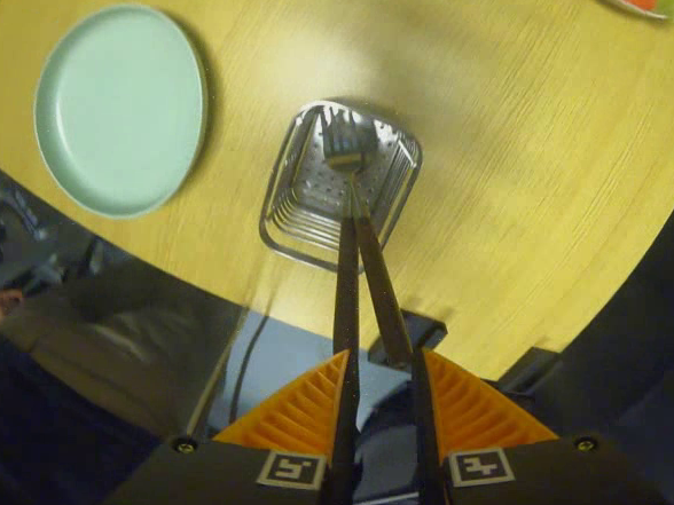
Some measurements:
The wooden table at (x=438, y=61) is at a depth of 24.9 centimetres.
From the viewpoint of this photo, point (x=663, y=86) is 21.9 centimetres away.
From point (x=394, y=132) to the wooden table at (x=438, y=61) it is 7.6 centimetres.
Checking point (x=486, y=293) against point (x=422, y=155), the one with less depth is point (x=422, y=155).
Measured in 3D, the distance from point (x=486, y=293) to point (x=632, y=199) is 17.9 centimetres.
